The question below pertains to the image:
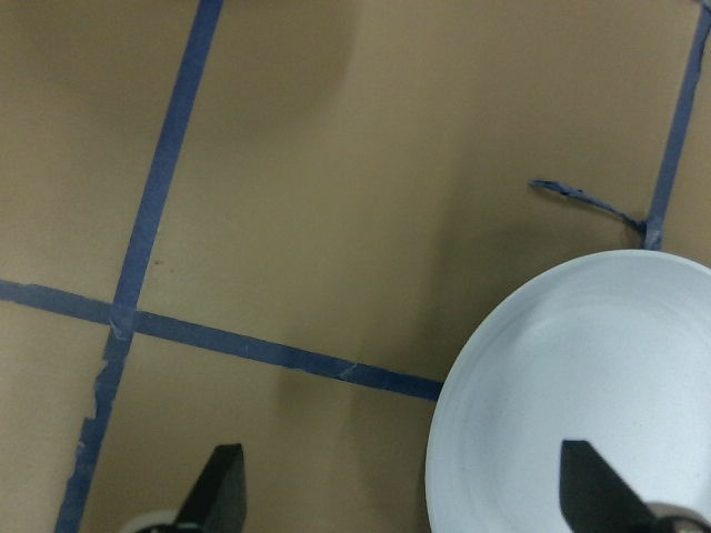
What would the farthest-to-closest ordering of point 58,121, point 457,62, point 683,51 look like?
1. point 683,51
2. point 457,62
3. point 58,121

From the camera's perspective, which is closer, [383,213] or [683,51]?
[383,213]

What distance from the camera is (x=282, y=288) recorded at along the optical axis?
241mm

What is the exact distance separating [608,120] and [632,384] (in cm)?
13.9

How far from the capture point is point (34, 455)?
0.225 metres

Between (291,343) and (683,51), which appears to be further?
(683,51)

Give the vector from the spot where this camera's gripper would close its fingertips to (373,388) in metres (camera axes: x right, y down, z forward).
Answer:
(-0.005, 0.000, 0.089)

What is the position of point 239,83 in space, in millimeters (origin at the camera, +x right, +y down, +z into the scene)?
(-55, -85, 237)

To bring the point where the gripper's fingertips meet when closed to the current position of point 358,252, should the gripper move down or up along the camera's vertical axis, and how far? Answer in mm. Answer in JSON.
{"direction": "up", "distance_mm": 65}

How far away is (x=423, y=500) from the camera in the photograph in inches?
10.01

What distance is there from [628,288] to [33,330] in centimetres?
28.2

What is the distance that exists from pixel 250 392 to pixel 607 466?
159 mm

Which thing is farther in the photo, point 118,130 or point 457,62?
point 457,62

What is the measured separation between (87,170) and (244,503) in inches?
6.34

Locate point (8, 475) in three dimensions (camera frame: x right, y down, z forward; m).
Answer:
(-0.153, 0.091, 0.224)

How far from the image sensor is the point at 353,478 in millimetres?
248

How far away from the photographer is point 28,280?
0.224 metres

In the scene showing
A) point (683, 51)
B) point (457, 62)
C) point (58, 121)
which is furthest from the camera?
point (683, 51)

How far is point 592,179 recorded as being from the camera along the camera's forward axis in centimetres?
26.7

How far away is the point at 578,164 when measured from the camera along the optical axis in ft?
0.872

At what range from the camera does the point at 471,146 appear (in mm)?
256

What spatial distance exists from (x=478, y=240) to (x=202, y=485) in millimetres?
179

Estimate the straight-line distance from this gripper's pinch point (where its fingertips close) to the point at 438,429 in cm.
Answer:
7.1

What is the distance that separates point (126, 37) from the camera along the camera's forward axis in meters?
0.228

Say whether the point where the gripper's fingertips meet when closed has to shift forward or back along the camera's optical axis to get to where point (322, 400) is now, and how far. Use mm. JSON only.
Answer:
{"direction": "forward", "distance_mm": 85}

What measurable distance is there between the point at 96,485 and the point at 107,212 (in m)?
0.122

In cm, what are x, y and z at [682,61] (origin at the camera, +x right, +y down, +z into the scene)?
(17.4, -11.1, 27.5)
